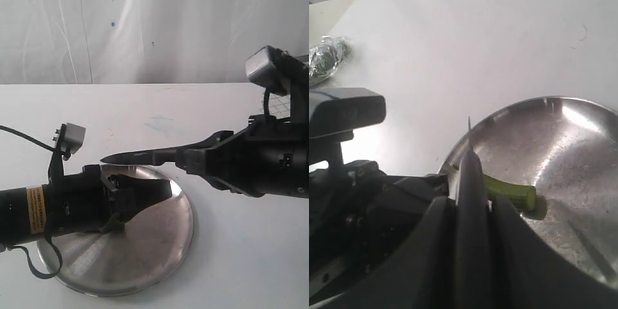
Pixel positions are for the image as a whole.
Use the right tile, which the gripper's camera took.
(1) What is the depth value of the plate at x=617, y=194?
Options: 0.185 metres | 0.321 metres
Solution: 0.321 metres
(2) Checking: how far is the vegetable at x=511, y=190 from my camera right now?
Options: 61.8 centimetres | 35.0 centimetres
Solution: 35.0 centimetres
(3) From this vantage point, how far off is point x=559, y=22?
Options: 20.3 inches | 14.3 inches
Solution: 20.3 inches
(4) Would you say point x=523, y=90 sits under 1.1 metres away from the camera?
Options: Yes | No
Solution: Yes
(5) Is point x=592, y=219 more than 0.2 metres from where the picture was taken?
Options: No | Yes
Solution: Yes
